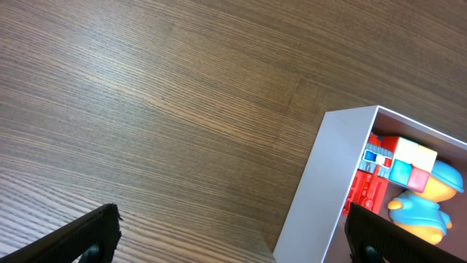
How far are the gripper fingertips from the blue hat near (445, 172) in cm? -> 29.8 cm
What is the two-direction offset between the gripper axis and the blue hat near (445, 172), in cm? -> right: 24.2 cm, then down: 8.7 cm
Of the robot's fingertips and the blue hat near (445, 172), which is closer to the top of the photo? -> the blue hat near (445, 172)
